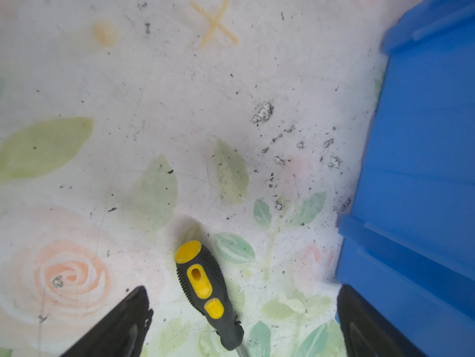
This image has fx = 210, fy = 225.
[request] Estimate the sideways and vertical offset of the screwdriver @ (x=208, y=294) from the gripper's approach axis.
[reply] left by 0.02 m, down by 0.03 m
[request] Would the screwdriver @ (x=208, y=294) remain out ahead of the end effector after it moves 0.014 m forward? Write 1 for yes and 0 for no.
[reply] 1
